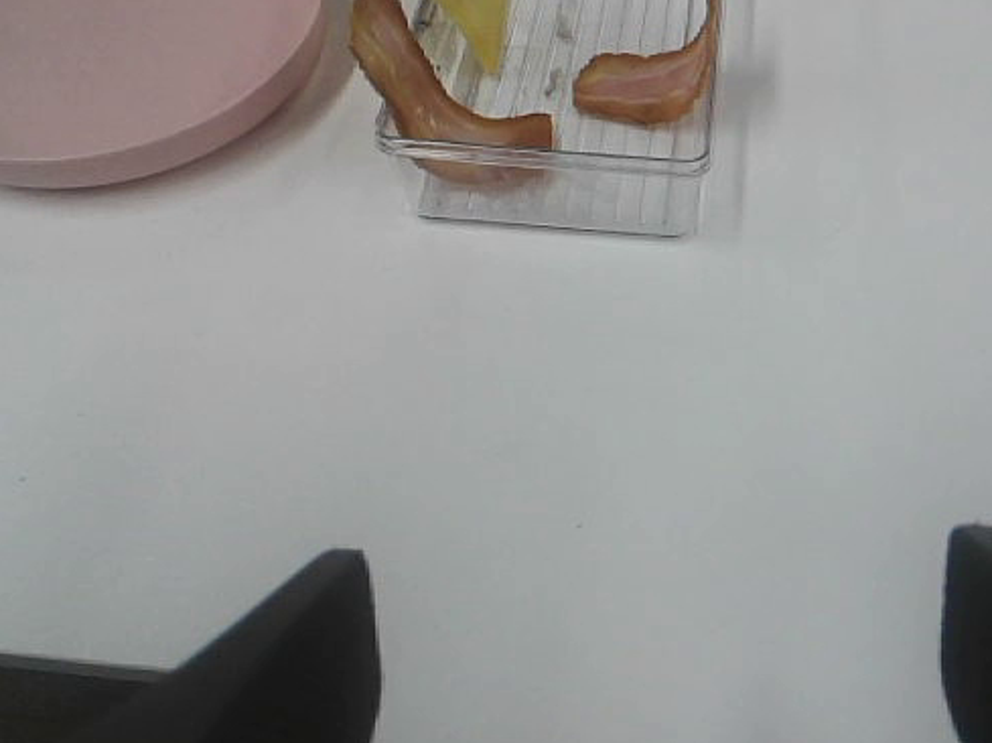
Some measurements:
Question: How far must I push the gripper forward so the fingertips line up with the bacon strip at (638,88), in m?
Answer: 0.369

